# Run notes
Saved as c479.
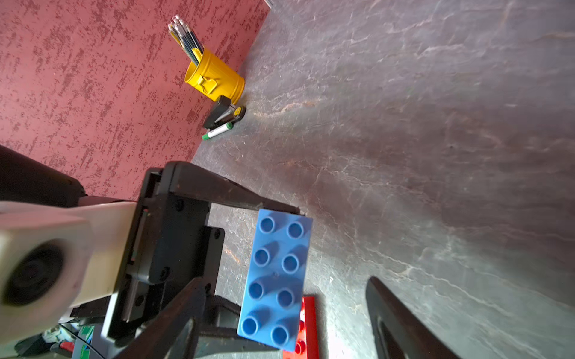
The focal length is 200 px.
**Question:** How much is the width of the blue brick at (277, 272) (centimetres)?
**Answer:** 3.0

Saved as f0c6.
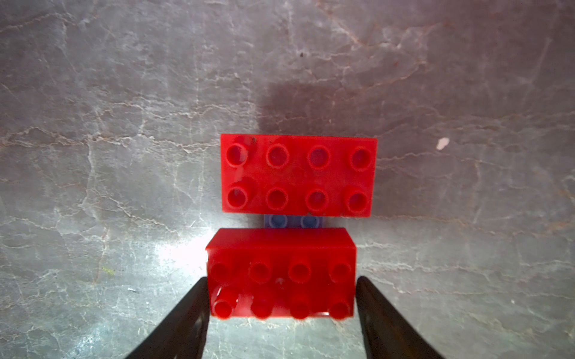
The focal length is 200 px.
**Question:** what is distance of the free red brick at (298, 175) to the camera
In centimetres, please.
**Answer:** 8.1

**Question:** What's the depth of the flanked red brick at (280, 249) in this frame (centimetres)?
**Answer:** 8.7

